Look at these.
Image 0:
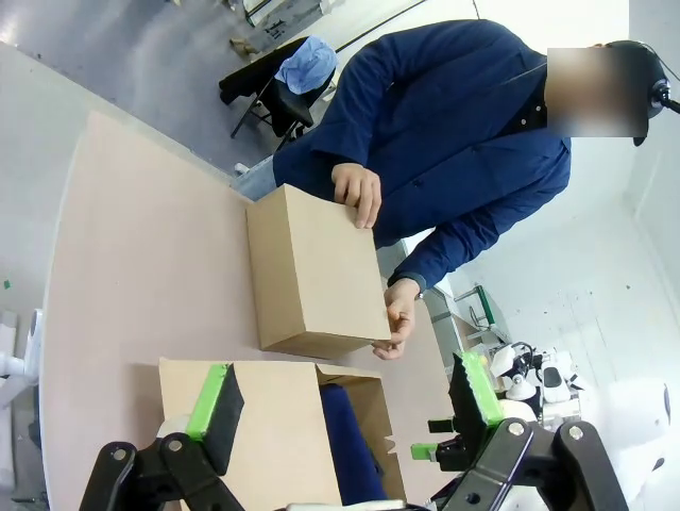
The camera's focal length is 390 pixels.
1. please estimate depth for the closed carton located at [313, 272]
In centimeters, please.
Roughly 54.3 cm
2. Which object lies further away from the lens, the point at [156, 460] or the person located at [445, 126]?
The person located at [445, 126]
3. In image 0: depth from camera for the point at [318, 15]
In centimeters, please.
Roughly 237.7 cm
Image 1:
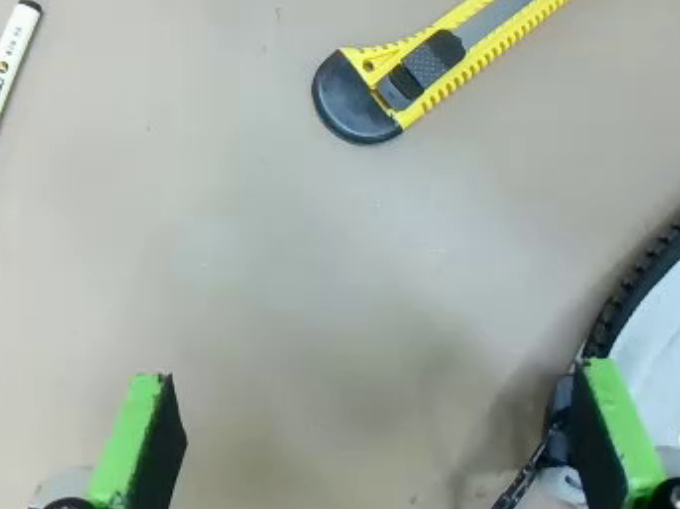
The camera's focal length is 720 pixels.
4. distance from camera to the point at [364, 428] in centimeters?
Roughly 25.3 cm
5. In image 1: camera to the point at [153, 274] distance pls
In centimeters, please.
Roughly 24.5 cm
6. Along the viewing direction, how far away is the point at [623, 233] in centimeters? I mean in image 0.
Roughly 296.9 cm
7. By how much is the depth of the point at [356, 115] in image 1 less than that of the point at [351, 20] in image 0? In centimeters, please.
226.4 cm
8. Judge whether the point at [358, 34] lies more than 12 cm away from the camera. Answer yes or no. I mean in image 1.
Yes
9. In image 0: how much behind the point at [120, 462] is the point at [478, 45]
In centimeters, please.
Roughly 54.9 cm
